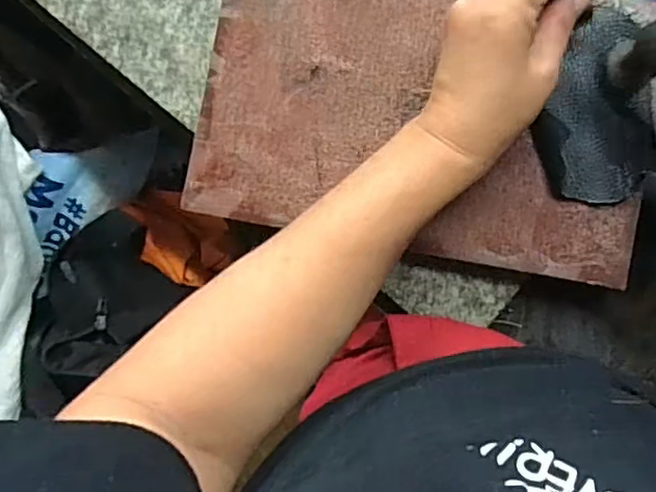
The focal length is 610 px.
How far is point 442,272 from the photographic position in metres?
0.399

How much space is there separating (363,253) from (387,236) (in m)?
0.015

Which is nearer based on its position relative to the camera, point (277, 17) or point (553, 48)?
point (553, 48)

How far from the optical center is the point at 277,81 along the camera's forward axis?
0.386 metres

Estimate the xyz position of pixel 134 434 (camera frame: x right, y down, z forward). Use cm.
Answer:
(-7.3, 7.3, 26.9)

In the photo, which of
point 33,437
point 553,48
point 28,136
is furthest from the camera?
point 28,136

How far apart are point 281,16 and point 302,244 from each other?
0.520 feet

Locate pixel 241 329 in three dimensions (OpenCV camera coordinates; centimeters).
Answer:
(-3.7, 3.7, 30.1)

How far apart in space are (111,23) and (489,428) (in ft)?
1.142

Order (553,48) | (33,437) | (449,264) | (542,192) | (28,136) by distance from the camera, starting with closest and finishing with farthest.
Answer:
(33,437)
(553,48)
(542,192)
(449,264)
(28,136)

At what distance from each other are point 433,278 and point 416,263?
15 mm

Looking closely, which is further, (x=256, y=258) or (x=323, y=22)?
(x=323, y=22)

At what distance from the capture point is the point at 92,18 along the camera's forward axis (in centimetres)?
42.7

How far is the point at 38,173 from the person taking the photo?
63.6cm

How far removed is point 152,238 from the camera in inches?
25.89

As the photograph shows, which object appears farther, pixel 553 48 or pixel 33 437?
pixel 553 48

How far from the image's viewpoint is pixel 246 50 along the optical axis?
388 millimetres

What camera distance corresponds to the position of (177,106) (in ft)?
1.384

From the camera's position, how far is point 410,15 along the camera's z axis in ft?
1.204

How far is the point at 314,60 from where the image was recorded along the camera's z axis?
0.380 metres

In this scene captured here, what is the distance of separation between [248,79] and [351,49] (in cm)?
6.7

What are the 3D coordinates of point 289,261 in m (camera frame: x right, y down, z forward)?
(-0.017, 0.007, 0.311)

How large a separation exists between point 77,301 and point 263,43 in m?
0.329
